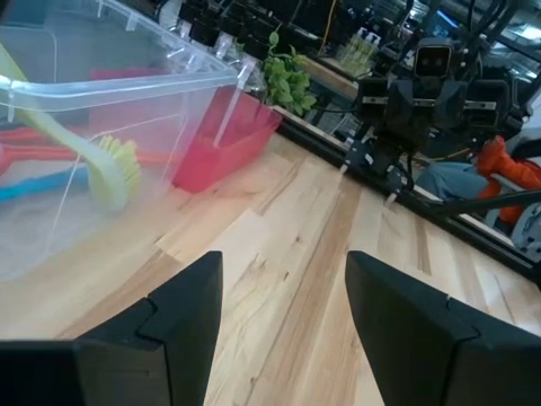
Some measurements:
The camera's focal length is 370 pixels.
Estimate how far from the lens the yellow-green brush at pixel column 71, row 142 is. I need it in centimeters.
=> 22.1 cm
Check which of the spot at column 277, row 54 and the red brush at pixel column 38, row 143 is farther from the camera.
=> The spot at column 277, row 54
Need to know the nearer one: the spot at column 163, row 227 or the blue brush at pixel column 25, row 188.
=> The blue brush at pixel column 25, row 188
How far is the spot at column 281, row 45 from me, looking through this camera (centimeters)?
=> 61.2 cm
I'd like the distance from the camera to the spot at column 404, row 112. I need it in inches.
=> 20.7 in
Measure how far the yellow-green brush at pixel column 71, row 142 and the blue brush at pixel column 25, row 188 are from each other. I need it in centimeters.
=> 4.0 cm
